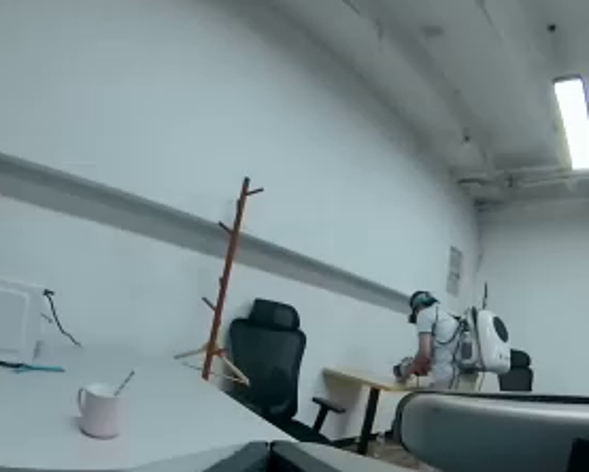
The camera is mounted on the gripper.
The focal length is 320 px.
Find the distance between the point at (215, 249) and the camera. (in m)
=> The camera is 1.80 m from the point at (215, 249).
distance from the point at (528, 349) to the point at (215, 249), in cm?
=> Roughly 380 cm.
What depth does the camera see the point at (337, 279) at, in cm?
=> I'd estimate 241 cm.
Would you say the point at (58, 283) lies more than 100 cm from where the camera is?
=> Yes
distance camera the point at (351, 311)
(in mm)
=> It's roughly 2495 mm from the lens.
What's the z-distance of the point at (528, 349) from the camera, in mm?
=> Roughly 3276 mm from the viewpoint.
